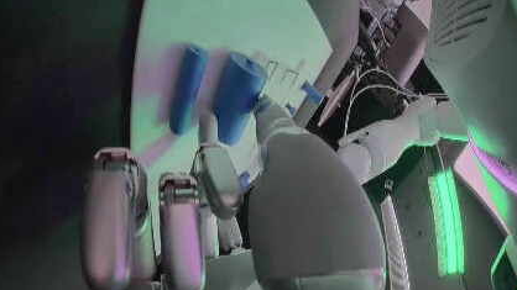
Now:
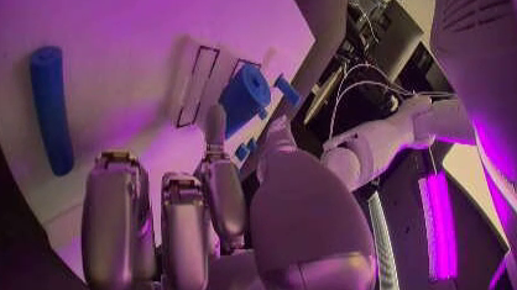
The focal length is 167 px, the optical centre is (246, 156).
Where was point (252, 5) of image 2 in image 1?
[294, 30]
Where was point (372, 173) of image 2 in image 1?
[383, 166]
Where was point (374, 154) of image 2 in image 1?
[384, 150]
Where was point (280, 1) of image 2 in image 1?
[310, 25]
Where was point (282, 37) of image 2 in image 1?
[309, 51]
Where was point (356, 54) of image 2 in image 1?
[368, 59]
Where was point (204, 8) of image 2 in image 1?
[269, 34]
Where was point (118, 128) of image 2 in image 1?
[207, 110]
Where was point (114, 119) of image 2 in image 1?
[208, 103]
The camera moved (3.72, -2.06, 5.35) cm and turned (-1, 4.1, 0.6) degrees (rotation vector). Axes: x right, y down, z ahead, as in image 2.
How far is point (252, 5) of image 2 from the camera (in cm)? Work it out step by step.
Same point in image 1: (294, 30)
Lens distortion: too large to triangulate
Estimated depth ≈ 11.6 cm
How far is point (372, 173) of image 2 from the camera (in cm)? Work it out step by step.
Same point in image 1: (383, 166)
Lens distortion: too large to triangulate
Estimated depth ≈ 32.8 cm
